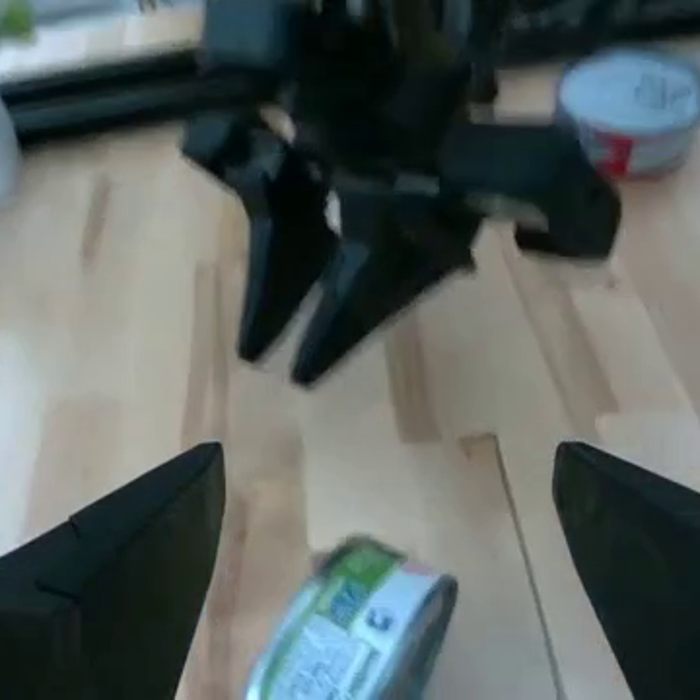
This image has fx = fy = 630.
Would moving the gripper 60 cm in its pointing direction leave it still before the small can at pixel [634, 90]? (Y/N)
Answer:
N
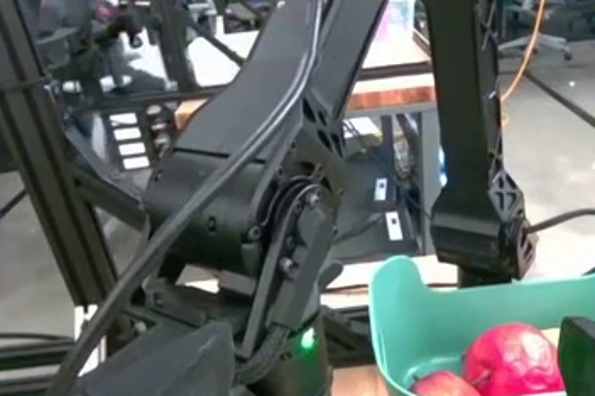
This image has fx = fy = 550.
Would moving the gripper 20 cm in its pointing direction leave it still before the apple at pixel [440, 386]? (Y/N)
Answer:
Y
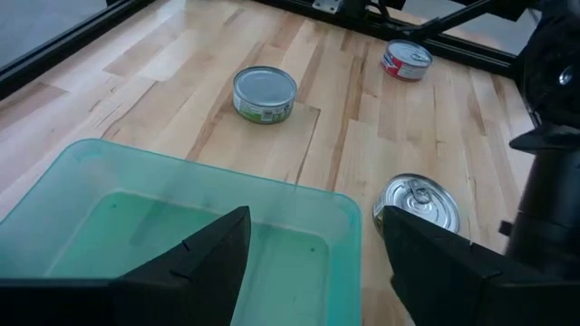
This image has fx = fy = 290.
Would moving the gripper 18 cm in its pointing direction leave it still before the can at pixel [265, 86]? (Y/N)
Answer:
Y
